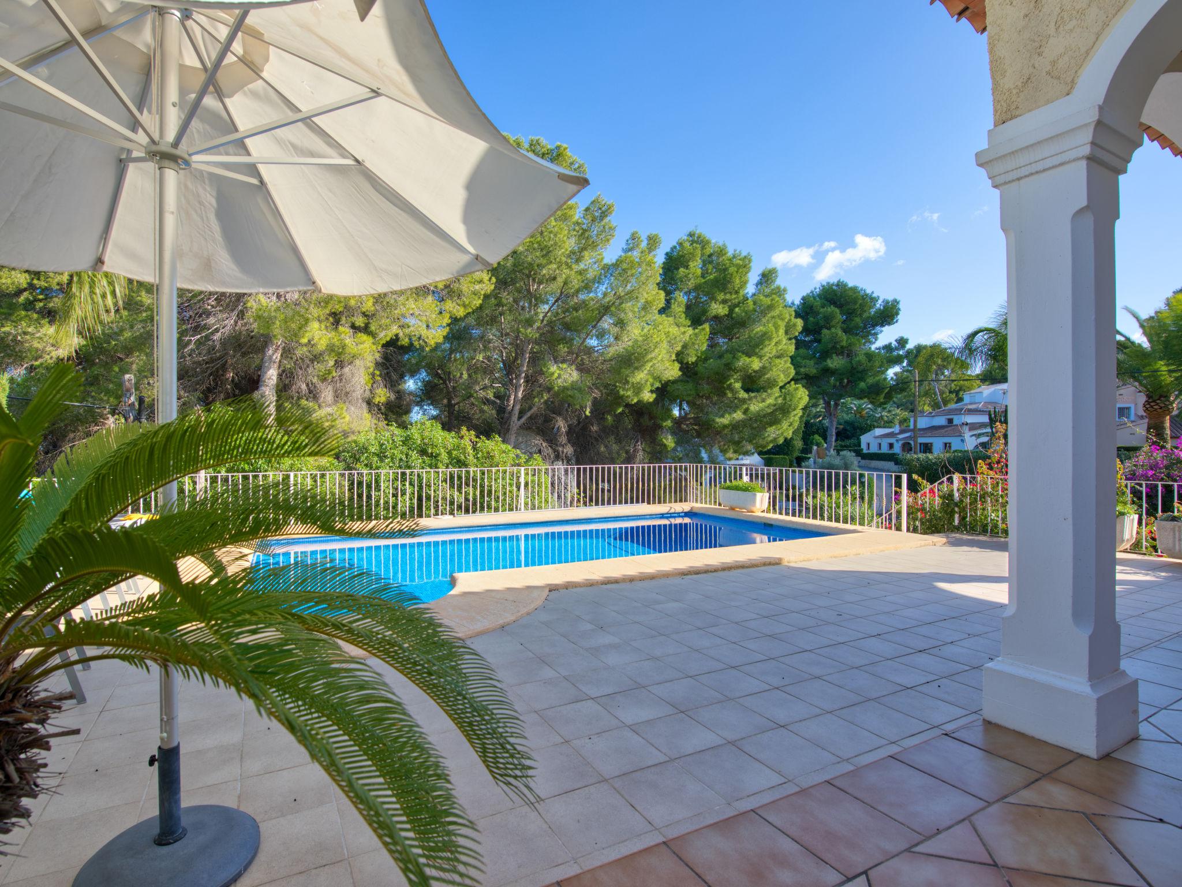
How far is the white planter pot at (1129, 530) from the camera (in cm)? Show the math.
Edge pixels: (1127, 513), (1127, 549)
Actual span ≈ 39.5 cm
Apparent span = 549 - 513 = 36 px
Focal length ≈ 580 px
Depth = focal length * actual span / apparent span = 580 * 39.5 / 36 = 636.4 cm
